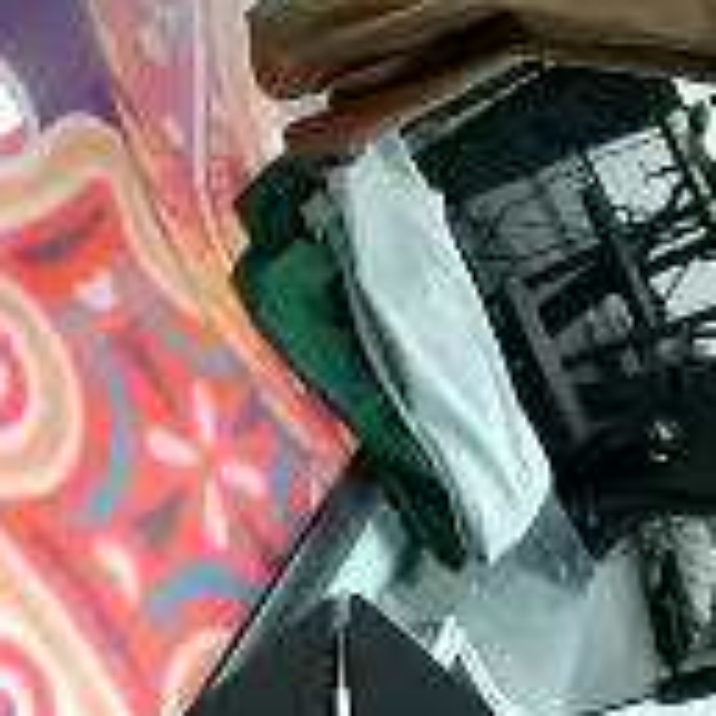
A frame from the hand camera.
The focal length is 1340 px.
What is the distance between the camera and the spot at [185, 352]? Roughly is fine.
82 cm
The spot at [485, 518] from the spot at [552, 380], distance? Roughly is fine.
76 cm
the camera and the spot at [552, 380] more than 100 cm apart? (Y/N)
Y
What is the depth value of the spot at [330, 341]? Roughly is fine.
95 cm
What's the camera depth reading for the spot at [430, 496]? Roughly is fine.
99 cm
